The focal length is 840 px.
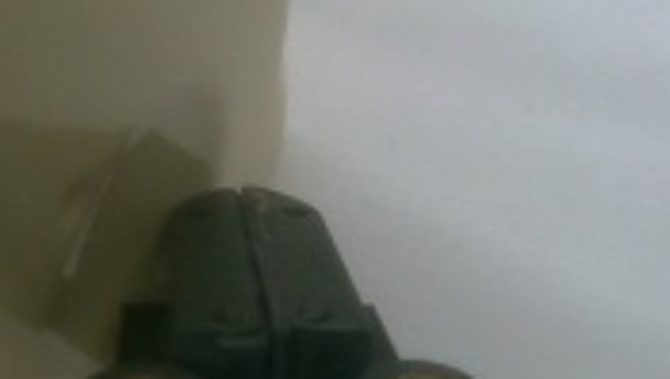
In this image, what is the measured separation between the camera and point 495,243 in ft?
0.49

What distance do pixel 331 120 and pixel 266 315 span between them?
0.08 meters

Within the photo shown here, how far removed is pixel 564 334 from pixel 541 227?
19mm

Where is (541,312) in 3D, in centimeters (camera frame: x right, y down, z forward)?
(3.2, 2.0, 14.3)

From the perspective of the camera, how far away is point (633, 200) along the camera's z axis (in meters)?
0.15

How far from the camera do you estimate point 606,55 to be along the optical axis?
0.17 metres

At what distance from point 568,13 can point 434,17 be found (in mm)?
26

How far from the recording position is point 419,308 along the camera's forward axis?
14.2 centimetres

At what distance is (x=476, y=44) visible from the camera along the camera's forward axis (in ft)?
0.56

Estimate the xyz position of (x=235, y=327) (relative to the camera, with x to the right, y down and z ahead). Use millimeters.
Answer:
(-9, 13, 75)

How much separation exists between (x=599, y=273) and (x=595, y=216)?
0.035 feet

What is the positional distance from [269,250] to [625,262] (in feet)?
0.26

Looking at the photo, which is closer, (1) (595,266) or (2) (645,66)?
(1) (595,266)

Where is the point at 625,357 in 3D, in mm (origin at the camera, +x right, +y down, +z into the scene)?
(44, 26, 141)

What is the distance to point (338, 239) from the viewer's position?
14.7 centimetres

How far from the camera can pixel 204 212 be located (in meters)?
0.10

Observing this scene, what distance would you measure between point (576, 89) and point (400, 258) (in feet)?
0.16

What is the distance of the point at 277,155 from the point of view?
0.15m

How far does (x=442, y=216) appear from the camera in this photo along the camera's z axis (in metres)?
0.15
